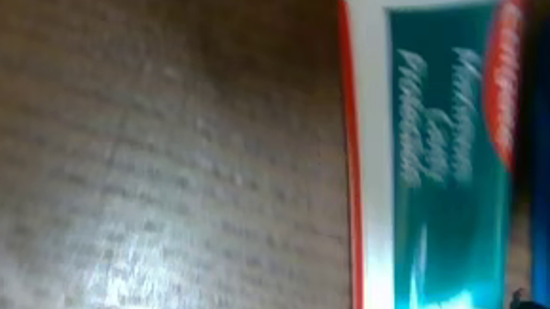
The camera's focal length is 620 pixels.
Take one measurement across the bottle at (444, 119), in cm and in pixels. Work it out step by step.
True span ≈ 2.0 cm
Opposite edges: (348, 119), (514, 119)
Span in the image = 514 - 348 = 166 px
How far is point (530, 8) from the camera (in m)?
0.091
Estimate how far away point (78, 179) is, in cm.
9.7
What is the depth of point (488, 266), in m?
0.084
